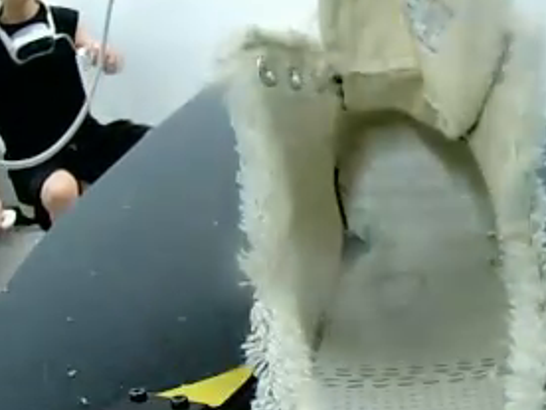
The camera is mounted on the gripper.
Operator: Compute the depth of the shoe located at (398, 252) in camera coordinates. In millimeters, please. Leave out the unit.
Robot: 155
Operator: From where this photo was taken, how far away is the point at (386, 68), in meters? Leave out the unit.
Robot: 0.168
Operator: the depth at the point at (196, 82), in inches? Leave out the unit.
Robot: 62.6
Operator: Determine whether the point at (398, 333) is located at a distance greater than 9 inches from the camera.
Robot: no
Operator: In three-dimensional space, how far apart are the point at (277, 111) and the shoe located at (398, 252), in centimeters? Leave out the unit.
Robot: 7.1
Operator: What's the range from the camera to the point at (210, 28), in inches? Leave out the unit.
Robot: 58.8
